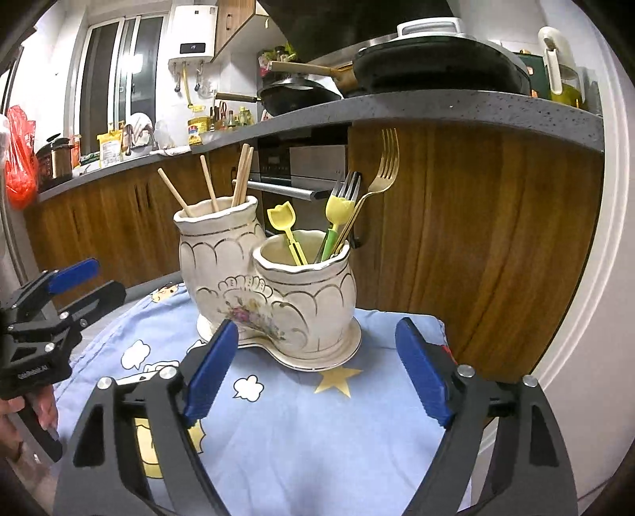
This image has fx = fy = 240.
Q: How much more distant from the viewpoint is the spot at pixel [185, 351] than the spot at pixel [276, 295]?
A: 2.4 in
Q: How much more distant from the viewpoint is the spot at pixel [324, 315] than the spot at pixel [169, 382]?
A: 4.8 in
Q: How much more distant from the viewpoint is the spot at pixel [397, 99] than the spot at pixel [443, 398]?
A: 8.9 in
Q: How far from the camera would you say the spot at pixel [174, 339] is?
A: 10.1 in
Q: How far off is the spot at pixel [397, 99] from the spot at pixel [174, 339]?
A: 17.6 in
Q: Calculate the distance from the spot at pixel [276, 295] to the spot at pixel [169, 382].
A: 4.8 in
